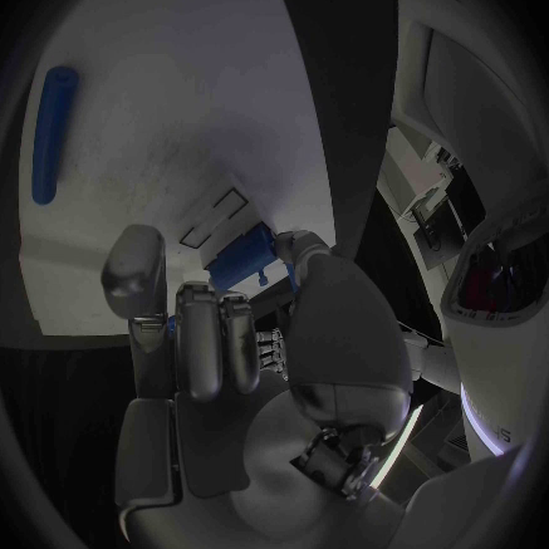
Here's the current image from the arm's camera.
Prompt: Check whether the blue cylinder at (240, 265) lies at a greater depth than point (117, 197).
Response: Yes

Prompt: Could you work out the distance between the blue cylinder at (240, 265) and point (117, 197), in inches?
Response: Point (117, 197) lies at a distance from the blue cylinder at (240, 265) of about 3.7 inches.

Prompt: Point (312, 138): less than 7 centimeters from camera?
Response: No

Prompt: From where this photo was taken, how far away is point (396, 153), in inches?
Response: The z-distance from the camera to point (396, 153) is 40.5 inches.

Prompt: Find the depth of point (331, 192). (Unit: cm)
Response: Measured from the camera, point (331, 192) is 17.2 centimeters away.

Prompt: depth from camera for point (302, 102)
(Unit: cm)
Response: Point (302, 102) appears at a camera distance of 7.9 centimeters.

